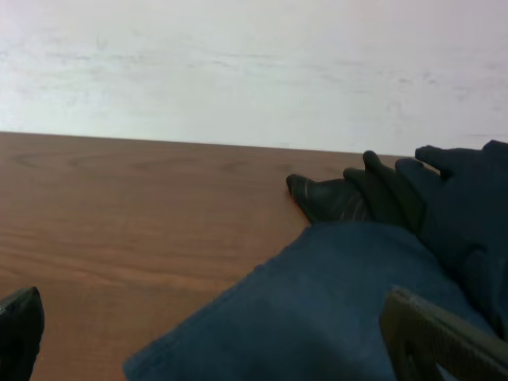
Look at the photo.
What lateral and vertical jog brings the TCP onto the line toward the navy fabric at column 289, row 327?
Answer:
right: 64 mm; down: 147 mm
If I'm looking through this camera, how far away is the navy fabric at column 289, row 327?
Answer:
about 279 mm
